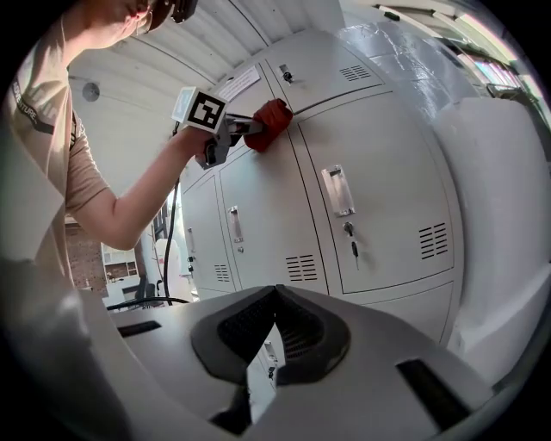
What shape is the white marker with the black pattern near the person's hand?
Square, like a cube face
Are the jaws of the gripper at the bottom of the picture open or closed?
Slightly open
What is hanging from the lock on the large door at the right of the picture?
A key
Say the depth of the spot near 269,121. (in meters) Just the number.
0.255
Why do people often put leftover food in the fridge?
Keeping it cold slows down spoiling so it stays safe to eat for longer.
